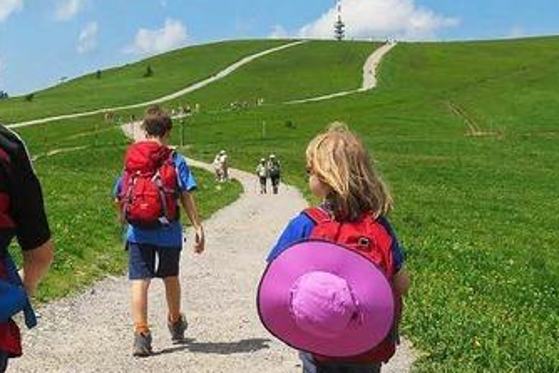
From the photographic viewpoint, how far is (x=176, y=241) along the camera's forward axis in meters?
10.5

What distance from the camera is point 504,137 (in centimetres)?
8120

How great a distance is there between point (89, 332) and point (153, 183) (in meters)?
2.34

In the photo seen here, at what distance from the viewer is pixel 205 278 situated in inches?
623

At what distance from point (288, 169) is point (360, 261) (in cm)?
5040

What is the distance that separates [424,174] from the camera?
168 feet

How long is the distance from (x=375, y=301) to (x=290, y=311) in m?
0.46

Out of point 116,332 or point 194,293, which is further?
point 194,293

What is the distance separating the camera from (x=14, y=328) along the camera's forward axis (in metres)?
4.25

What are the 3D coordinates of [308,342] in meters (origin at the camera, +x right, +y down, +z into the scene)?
(0.16, 0.84, 5.37)

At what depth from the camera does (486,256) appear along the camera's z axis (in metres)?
20.1

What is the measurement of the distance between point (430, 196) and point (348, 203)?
33.0 m

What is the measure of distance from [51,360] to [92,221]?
10.4m

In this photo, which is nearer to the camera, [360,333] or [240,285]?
[360,333]

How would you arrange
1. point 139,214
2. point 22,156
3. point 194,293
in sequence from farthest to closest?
1. point 194,293
2. point 139,214
3. point 22,156

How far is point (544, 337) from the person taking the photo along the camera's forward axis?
11.3m

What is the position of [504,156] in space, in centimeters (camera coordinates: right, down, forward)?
(1492, -204, 6600)

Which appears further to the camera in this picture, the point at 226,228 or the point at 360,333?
the point at 226,228

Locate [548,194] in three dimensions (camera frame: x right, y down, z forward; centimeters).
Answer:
(1183, 34, 4411)

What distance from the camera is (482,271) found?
1804 cm

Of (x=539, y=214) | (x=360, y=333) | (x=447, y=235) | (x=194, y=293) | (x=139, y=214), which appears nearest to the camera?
(x=360, y=333)

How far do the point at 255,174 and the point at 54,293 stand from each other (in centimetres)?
3791

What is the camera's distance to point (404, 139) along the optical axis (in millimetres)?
76190
